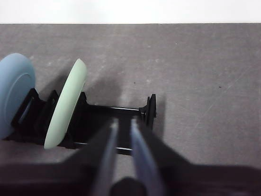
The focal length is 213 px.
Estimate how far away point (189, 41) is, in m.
0.695
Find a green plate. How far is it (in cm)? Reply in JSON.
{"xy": [66, 103], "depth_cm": 36.6}
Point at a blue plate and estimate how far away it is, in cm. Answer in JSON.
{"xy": [5, 96], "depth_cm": 41.5}
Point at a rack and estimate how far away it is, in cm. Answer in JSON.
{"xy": [111, 110], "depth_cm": 53.5}
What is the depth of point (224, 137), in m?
0.472
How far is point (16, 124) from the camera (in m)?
0.479
